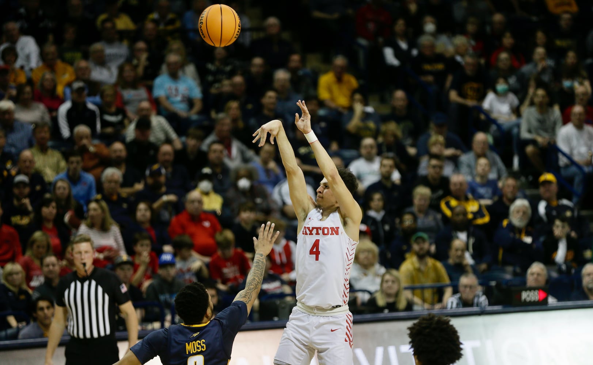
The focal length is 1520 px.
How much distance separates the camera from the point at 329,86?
30141 millimetres

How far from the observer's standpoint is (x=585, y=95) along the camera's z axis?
29.9 m

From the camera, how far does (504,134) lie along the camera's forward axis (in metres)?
29.8

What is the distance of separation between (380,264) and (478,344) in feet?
20.3

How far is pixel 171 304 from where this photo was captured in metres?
19.0

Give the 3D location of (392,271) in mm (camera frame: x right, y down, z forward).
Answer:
(1234, 1137, 19516)

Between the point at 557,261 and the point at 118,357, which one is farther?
the point at 557,261

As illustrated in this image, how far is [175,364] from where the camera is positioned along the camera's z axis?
10336mm

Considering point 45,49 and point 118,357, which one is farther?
point 45,49

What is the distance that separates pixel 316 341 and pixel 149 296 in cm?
721

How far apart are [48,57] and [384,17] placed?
934cm

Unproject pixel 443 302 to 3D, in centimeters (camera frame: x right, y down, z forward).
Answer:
(195, 160, 2023)

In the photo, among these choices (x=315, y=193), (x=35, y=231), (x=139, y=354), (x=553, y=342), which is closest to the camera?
(x=139, y=354)

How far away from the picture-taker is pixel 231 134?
26.5 metres

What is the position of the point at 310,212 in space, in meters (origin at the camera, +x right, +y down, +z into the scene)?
(0.12, 0.26, 13.06)

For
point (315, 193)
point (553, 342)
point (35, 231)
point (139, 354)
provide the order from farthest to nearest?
1. point (315, 193)
2. point (35, 231)
3. point (553, 342)
4. point (139, 354)

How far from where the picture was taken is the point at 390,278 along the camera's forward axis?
764 inches

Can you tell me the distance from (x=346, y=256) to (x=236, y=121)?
568 inches

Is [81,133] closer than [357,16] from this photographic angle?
Yes

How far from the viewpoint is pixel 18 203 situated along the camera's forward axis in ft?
69.9

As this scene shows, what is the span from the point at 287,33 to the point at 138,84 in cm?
735

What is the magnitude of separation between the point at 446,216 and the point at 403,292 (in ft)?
15.7

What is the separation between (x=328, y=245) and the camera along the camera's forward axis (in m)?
12.6
